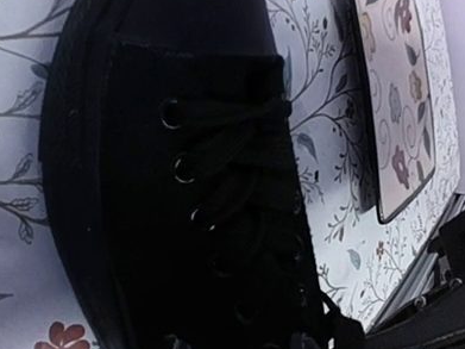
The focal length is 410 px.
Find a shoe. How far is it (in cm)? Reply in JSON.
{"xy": [174, 195], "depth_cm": 11.3}
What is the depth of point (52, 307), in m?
0.114
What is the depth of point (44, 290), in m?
0.113
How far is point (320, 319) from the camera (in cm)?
13.4
